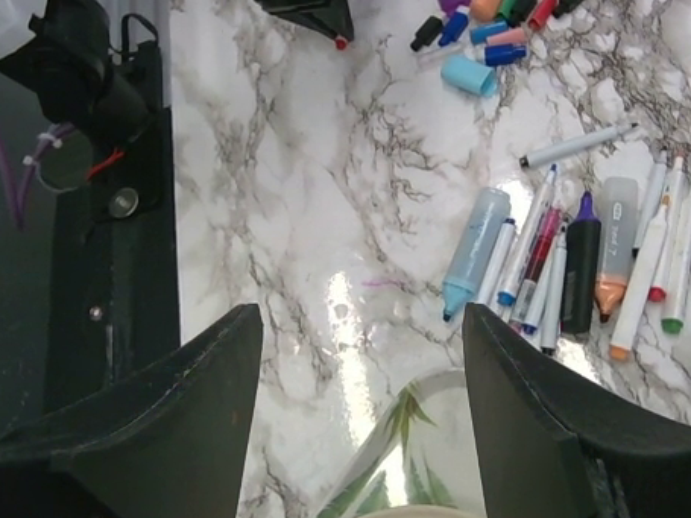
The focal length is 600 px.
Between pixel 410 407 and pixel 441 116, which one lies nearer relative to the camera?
pixel 410 407

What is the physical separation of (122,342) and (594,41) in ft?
1.48

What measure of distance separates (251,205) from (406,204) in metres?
0.13

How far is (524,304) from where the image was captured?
0.39 metres

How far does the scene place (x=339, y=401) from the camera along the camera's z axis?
41.8 cm

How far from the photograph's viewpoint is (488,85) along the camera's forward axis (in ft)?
1.53

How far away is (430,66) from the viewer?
499 millimetres

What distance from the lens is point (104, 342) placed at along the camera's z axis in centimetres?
50.0

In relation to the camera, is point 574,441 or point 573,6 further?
point 573,6

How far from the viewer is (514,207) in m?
0.43

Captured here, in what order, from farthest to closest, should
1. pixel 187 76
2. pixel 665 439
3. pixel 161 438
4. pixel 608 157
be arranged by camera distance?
pixel 187 76
pixel 608 157
pixel 161 438
pixel 665 439

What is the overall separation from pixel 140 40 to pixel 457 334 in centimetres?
46.3

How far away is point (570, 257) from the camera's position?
38.5cm

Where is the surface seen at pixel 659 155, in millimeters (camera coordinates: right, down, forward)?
(222, -73, 405)

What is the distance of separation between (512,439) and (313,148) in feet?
1.43

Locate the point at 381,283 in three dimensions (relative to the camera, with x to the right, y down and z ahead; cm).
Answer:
(2.7, 1.8, 44.0)

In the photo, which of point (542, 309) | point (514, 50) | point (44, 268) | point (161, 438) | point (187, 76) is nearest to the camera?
point (161, 438)

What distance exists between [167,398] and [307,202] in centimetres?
40.3

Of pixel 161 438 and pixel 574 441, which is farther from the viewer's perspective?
pixel 161 438

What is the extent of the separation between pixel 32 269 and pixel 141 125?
0.16 metres

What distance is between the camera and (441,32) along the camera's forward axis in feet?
1.66

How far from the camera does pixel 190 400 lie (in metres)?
0.10

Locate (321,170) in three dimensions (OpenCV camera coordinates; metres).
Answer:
(-0.020, -0.073, 0.496)
